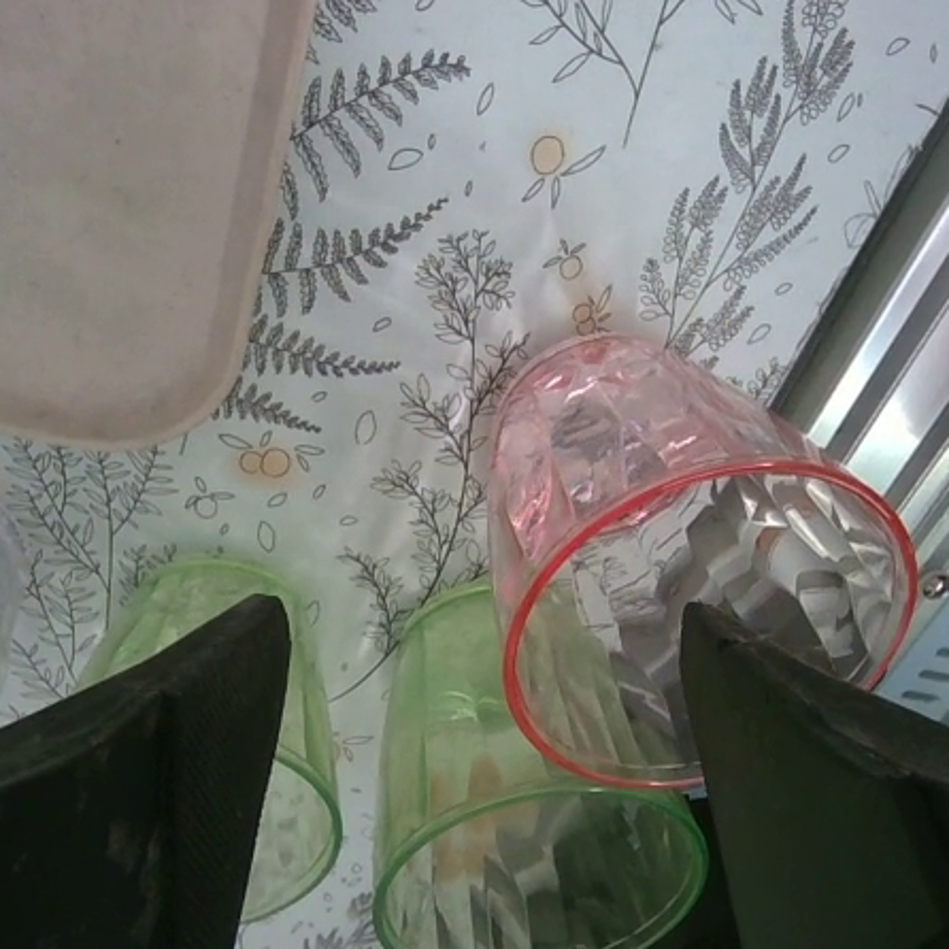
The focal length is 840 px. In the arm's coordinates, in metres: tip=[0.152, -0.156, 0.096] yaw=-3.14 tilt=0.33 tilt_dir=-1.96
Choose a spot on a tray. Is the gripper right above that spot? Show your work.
Tray: at (18, 192)
Where the gripper would land: (441, 402)
Error right in the picture ≈ -0.092 m
Error up in the picture ≈ 0.059 m
Picture right, in the arm's axes = (cos(yaw), sin(yaw)) = (cos(-3.14), sin(-3.14)) = (-1.000, -0.002)
Picture up, in the arm's axes = (-sin(yaw), cos(yaw)) = (0.002, -1.000)
Move = error right * picture right + error up * picture up = -0.092 * (-1.000, -0.002) + 0.059 * (0.002, -1.000) = (0.092, -0.059) m
Target = tip + move = (0.152, -0.156) + (0.092, -0.059) = (0.244, -0.215) m
Length of the move = sqrt(0.092^2 + (-0.059)^2) = 0.109 m
Lined up (within 0.02 m)? 0.109 >= 0.02, so no
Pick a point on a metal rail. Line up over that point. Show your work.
Metal rail: at (909, 405)
Where the gripper would land: (441, 402)
Error right in the picture ≈ 0.141 m
Error up in the picture ≈ -0.011 m
Picture right, in the arm's axes = (cos(yaw), sin(yaw)) = (cos(-3.14), sin(-3.14)) = (-1.000, -0.002)
Picture up, in the arm's axes = (-sin(yaw), cos(yaw)) = (0.002, -1.000)
Move = error right * picture right + error up * picture up = 0.141 * (-1.000, -0.002) + (-0.011) * (0.002, -1.000) = (-0.141, 0.011) m
Target = tip + move = (0.152, -0.156) + (-0.141, 0.011) = (0.011, -0.145) m
Length of the move = sqrt((-0.141)^2 + 0.011^2) = 0.141 m
Lined up to begin with (within 0.02 m)? 0.141 >= 0.02, so no
